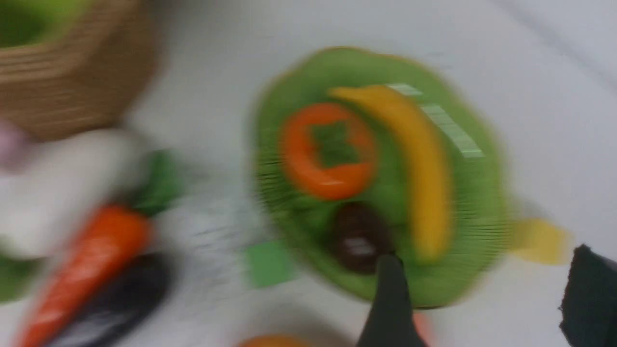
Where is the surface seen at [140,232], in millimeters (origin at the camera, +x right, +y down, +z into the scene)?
(-140, 41, 348)

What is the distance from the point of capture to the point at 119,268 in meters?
0.340

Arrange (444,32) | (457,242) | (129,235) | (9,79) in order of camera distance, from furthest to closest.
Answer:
(444,32)
(457,242)
(129,235)
(9,79)

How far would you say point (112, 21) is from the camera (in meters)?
0.308

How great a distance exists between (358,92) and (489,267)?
201 millimetres

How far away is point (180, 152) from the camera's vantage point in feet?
1.340

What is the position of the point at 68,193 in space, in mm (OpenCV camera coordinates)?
(-194, 9, 342)

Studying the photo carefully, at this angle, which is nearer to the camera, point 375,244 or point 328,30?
point 375,244

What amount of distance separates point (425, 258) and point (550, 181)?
0.587 feet

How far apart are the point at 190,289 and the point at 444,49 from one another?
37.0 centimetres

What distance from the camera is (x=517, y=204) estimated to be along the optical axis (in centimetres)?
45.0

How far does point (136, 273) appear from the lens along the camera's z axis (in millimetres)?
336

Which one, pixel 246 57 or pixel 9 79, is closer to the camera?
pixel 9 79

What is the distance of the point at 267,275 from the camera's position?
1.208 ft

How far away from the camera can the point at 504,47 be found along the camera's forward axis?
1.678 ft

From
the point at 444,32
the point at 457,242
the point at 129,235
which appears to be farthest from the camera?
the point at 444,32

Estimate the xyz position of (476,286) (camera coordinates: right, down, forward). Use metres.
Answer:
(0.150, 0.100, 0.415)

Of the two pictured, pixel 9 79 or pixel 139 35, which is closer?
pixel 9 79

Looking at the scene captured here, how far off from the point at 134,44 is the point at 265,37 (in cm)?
15.0

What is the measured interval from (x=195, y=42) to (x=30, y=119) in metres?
0.174

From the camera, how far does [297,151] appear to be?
378 millimetres

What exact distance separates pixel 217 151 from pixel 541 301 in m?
0.341

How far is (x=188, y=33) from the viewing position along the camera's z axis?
0.445 m
